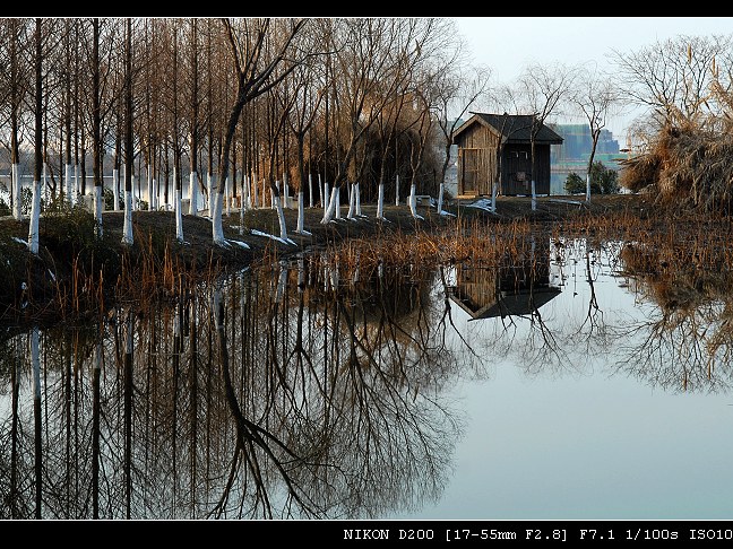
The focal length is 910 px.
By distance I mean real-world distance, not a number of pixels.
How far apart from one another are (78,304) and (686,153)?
3194 centimetres

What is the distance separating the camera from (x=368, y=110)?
148 ft

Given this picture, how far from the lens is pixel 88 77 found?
23.1m

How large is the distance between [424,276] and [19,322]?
377 inches

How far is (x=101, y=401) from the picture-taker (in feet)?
30.5

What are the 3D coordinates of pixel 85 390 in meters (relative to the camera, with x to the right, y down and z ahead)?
(-3.02, 1.25, 9.75)

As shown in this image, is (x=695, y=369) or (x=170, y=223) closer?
(x=695, y=369)

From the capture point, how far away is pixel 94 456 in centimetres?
760

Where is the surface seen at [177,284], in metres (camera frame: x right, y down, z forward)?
(-3.53, 0.18, 16.92)

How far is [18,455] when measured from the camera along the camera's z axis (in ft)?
24.9

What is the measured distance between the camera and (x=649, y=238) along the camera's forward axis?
1112 inches

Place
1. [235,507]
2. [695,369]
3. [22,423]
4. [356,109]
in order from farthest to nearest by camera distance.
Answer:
[356,109]
[695,369]
[22,423]
[235,507]

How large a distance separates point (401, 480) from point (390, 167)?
41.3 metres

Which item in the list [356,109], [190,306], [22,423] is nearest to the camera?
[22,423]

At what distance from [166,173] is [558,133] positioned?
2908 cm

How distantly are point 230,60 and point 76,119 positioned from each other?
8325mm

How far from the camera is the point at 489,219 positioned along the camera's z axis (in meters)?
41.0

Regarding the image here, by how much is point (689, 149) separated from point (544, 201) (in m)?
9.92

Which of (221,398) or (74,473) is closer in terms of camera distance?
(74,473)

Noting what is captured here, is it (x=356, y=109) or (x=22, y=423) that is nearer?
(x=22, y=423)

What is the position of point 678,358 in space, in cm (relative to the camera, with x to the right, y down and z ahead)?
(395, 107, 1151)

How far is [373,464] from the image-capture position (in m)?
7.64

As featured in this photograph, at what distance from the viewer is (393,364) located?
37.6ft
